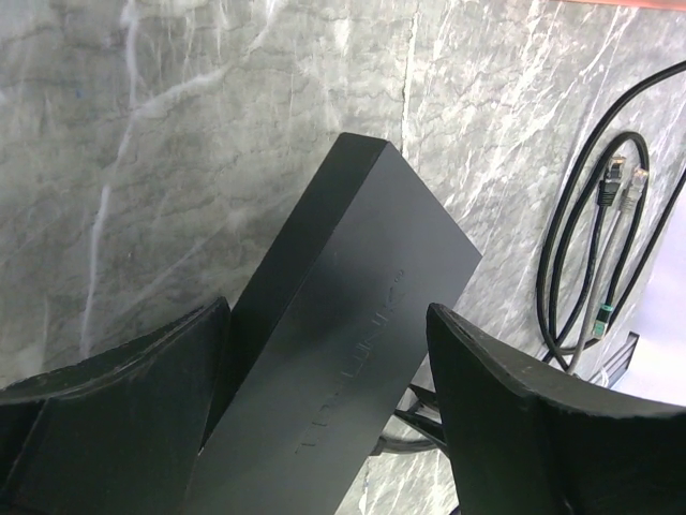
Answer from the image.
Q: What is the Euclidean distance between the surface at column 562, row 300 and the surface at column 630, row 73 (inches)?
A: That's roughly 7.8in.
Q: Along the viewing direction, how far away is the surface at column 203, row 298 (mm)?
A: 147mm or so.
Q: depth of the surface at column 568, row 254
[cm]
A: Close to 36.7cm.
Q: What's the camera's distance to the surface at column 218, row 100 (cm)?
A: Depth: 12.7cm.
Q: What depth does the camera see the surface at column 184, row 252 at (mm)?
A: It's about 137mm away.
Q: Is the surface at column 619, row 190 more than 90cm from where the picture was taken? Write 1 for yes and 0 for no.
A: 0
